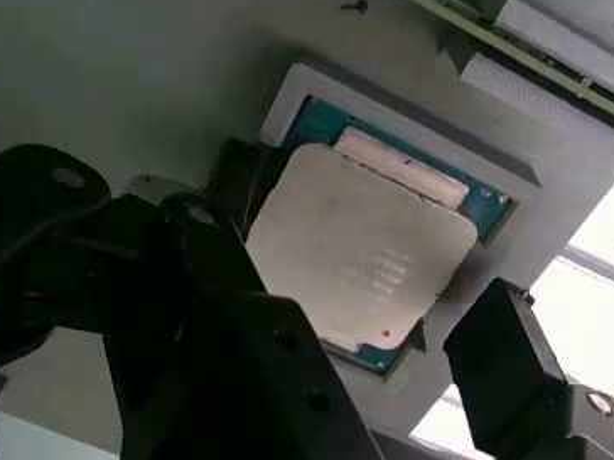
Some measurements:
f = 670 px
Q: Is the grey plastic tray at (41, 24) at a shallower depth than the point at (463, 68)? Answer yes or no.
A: No
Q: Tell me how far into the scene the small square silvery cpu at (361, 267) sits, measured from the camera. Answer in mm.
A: 144 millimeters
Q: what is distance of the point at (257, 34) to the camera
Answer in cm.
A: 13.7 centimeters
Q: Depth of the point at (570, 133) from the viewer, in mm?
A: 119 millimeters
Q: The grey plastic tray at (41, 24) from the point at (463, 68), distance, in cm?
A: 8.5 centimeters
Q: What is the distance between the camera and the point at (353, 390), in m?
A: 0.177 meters
